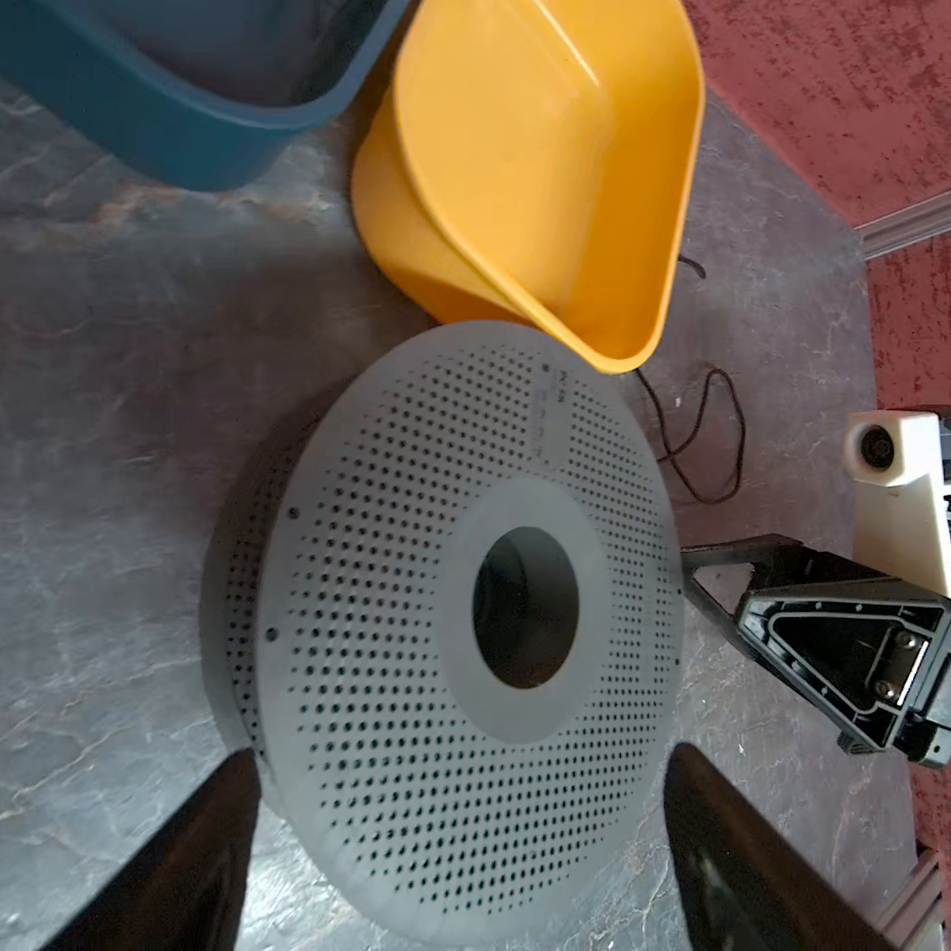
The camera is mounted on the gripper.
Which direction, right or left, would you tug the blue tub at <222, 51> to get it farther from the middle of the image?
left

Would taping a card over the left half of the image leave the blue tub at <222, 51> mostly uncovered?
no

